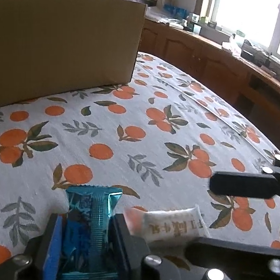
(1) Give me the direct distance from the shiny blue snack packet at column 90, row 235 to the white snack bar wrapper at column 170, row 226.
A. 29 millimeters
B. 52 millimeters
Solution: B
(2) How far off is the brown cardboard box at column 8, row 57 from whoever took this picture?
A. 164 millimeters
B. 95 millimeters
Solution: A
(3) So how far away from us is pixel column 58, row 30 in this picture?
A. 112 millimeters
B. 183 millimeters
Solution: B
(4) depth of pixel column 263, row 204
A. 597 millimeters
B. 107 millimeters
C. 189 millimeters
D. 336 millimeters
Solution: C
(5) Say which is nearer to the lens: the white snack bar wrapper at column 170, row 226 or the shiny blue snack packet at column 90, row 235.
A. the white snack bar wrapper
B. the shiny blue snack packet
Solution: B
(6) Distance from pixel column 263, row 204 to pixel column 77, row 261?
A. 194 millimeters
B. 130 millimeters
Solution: A
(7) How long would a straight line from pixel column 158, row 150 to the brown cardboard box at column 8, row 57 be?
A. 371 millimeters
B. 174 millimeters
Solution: B
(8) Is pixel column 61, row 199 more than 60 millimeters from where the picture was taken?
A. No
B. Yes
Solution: B
